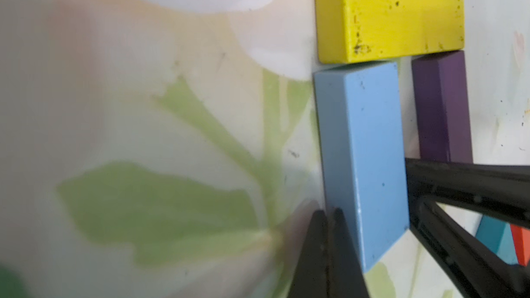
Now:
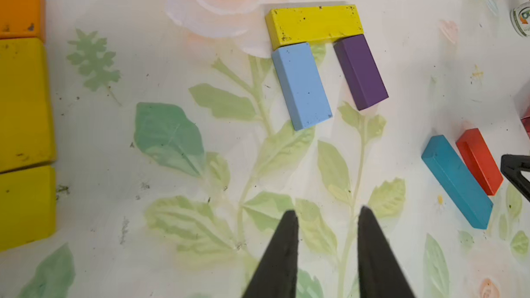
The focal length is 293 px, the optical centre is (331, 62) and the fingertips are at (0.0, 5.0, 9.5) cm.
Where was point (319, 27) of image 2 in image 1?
[415, 30]
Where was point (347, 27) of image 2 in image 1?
[449, 35]
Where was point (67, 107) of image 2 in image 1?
out of view
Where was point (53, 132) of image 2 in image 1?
out of view
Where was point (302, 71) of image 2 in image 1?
[380, 132]
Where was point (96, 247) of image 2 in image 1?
out of view
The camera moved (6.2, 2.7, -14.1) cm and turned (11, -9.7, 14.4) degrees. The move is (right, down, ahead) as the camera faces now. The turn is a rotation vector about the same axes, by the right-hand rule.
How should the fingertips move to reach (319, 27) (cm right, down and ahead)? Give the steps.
Same point in image 1: (415, 30)
Lens distortion: small
With the camera's turn undone = (415, 30) rotated by (-11, 9.7, -14.4) degrees = (466, 58)
Shift in x = 466 - 319 = 147 px
Pixels from centre = 466 - 331 = 135 px
Depth = (focal length * move right - pixels from centre * move ahead) / shift = (293 * 6.2 - 135 * (-14.1)) / 147 = (1816.6 - (-1903.5)) / 147 = 3720.1 / 147 = 25.3 cm
Right of the camera ≈ -1.0 cm
Down from the camera ≈ -2.8 cm
From the fingertips = (right, down, depth) - fingertips = (-1.0, -2.8, 25.3) - (0.0, 5.0, 9.5) = (-1.0, -7.8, 15.8) cm
Would closing now pinch that exact spot? no
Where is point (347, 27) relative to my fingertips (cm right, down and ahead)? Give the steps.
Same point in image 1: (449, 35)
Lens distortion: small
With the camera's turn undone = (449, 35) rotated by (-11, 9.7, -14.4) degrees = (505, 54)
Shift in x = 505 - 347 = 158 px
Pixels from centre = 505 - 331 = 174 px
Depth = (focal length * move right - pixels from centre * move ahead) / shift = (293 * 6.2 - 174 * (-14.1)) / 158 = (1816.6 - (-2453.4)) / 158 = 4270 / 158 = 27.0 cm
Right of the camera ≈ 1.6 cm
Down from the camera ≈ -3.1 cm
From the fingertips = (right, down, depth) - fingertips = (1.6, -3.1, 27.0) - (0.0, 5.0, 9.5) = (1.6, -8.1, 17.5) cm
Would closing now pinch that exact spot? no
